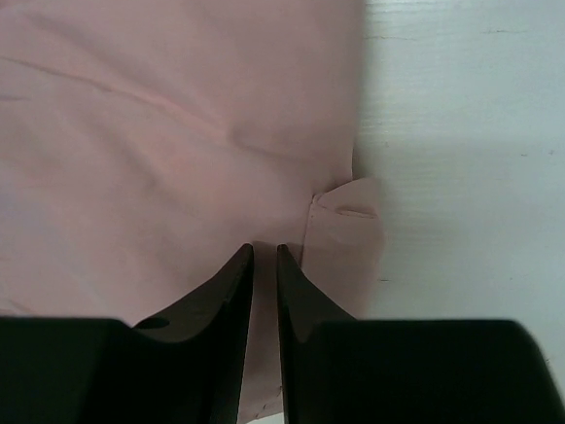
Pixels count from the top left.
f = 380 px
- Find a pink cloth. Give the pixel, then the depth in centimeters.
- (x=144, y=145), 17.7 centimetres
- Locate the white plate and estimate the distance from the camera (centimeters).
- This image doesn't seem to have a white plate in it.
